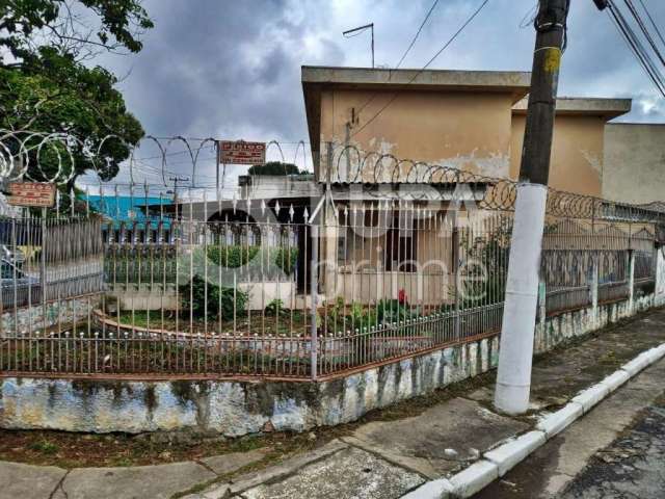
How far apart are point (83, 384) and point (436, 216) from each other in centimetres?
433

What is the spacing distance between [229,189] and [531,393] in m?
4.54

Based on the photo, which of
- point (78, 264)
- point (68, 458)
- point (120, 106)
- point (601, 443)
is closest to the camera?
point (68, 458)

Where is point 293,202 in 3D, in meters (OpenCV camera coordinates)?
(-0.97, -1.18, 11.30)

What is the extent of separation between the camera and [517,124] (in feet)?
48.0

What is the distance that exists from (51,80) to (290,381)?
11702 mm

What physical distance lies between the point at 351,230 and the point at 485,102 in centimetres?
899

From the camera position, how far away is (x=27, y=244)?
5.46m

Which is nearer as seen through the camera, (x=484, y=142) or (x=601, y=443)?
(x=601, y=443)

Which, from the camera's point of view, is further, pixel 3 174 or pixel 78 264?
pixel 78 264

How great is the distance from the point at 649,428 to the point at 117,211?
6020mm

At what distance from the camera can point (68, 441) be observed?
3996 millimetres

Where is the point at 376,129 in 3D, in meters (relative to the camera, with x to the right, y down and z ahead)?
(1.18, -3.22, 12.14)

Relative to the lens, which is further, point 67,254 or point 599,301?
point 599,301

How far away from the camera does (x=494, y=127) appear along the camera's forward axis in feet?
39.8

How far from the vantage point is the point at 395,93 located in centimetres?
1202

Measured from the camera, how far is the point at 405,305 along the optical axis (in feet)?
17.6

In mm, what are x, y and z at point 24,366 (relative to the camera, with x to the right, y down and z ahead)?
(-2814, 1068, 4133)

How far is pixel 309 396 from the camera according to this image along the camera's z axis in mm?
4234

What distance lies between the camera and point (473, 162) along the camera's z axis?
12.3 meters

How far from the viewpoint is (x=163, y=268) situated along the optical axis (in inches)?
188

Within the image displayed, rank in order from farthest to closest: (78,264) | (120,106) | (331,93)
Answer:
(120,106)
(331,93)
(78,264)

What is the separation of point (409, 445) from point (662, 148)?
21.3 metres
